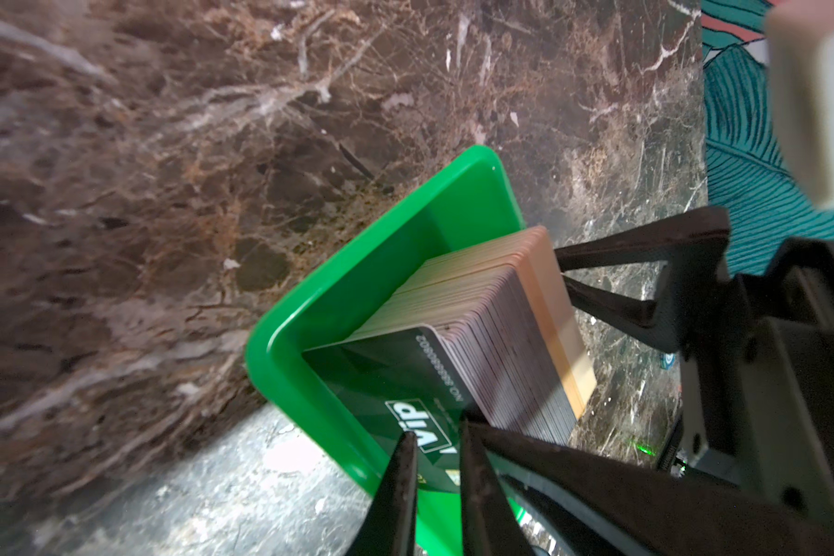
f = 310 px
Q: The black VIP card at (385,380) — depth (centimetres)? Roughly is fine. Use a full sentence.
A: Relative to the camera, the black VIP card at (385,380) sits at a depth of 10 cm.
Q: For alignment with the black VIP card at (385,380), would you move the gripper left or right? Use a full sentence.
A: In the photo, the black VIP card at (385,380) is found to the left of the gripper.
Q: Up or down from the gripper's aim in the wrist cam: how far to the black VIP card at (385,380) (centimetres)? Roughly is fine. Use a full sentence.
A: The up/down offset of the black VIP card at (385,380) from the tool axis, in the gripper's frame, is 1 cm up.
